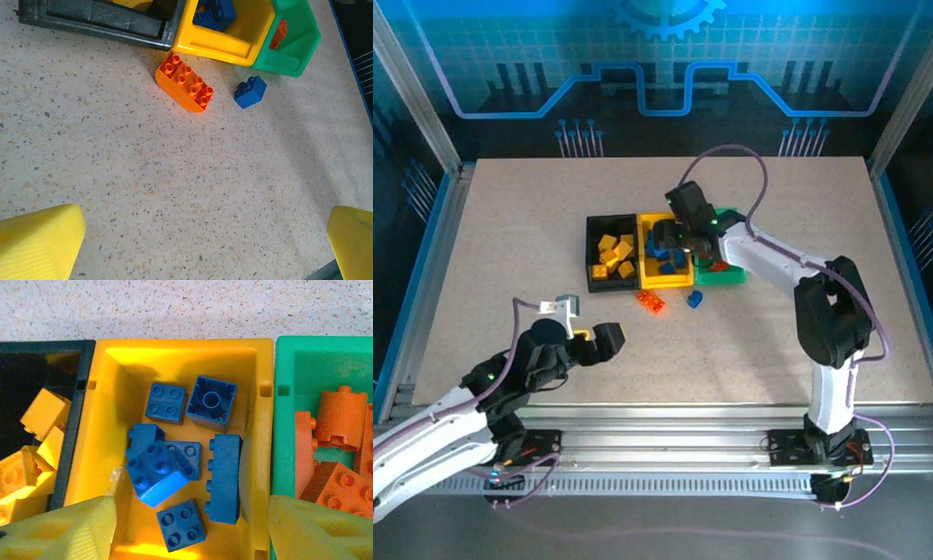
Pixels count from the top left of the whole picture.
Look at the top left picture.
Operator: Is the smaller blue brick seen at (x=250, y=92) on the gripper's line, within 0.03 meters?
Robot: no
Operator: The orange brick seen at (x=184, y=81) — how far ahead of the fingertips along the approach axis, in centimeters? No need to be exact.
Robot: Close to 17 centimeters.
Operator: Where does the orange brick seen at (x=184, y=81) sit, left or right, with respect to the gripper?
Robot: I'd say left.
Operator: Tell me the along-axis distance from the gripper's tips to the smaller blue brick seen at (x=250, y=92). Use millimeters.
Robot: Something like 220 millimeters.
